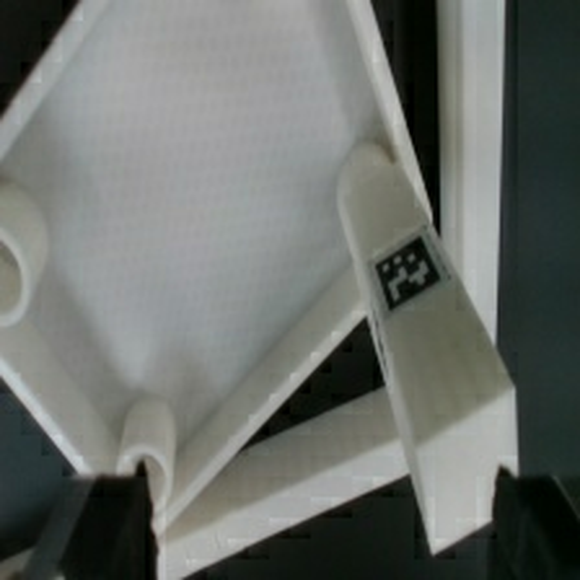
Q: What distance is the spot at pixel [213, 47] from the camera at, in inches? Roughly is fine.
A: It's roughly 8 inches from the lens.
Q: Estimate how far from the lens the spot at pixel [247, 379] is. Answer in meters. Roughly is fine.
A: 0.27 meters or so.
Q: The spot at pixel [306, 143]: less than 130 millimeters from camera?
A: no
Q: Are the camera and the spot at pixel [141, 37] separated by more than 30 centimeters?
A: no
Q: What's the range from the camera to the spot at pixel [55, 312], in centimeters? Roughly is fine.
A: Looks like 24 centimeters.
